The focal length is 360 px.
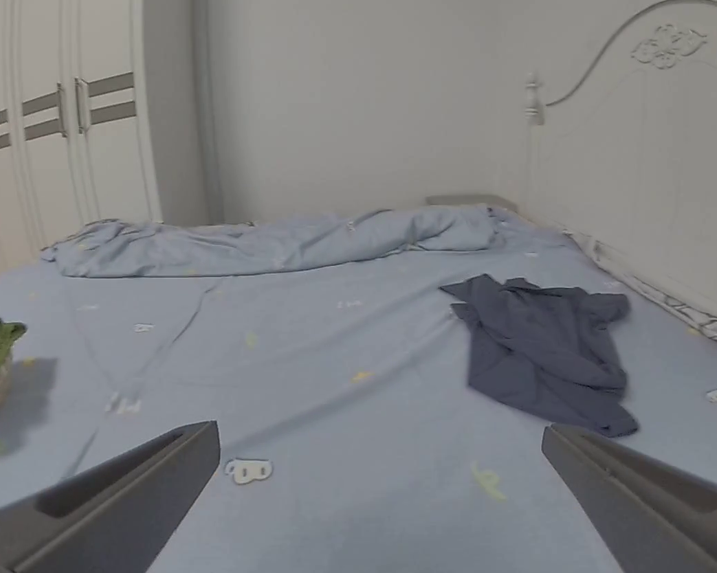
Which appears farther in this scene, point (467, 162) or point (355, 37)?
point (467, 162)

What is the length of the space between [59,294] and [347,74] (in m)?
1.562

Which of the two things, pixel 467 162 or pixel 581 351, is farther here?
pixel 467 162

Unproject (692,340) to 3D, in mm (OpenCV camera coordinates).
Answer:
(584, 107, 475)

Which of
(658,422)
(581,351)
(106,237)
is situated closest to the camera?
(658,422)

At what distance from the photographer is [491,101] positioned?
1.659 meters

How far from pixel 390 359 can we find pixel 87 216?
5.292 feet

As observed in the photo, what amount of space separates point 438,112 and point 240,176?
3.642 ft

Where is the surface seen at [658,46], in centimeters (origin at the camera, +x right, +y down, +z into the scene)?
(66.0, -51.6, 51.9)

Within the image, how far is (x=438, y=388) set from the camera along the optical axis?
0.462 m

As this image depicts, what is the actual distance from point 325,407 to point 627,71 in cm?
99.4

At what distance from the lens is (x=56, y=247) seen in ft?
3.491

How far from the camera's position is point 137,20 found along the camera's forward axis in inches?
42.01

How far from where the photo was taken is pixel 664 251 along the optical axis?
62.9 centimetres

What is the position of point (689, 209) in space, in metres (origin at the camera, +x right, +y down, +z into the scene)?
(0.669, -0.144, 0.537)

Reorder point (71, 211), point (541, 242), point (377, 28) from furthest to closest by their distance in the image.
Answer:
point (377, 28) > point (71, 211) > point (541, 242)

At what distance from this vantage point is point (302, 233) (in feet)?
3.297

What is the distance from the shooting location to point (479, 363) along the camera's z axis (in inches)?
19.66

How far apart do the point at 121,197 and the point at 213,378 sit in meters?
1.299

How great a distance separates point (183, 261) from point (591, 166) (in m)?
1.190

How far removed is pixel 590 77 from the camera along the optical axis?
0.795 metres

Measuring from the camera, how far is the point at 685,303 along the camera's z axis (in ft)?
1.840

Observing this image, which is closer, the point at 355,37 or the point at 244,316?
the point at 244,316
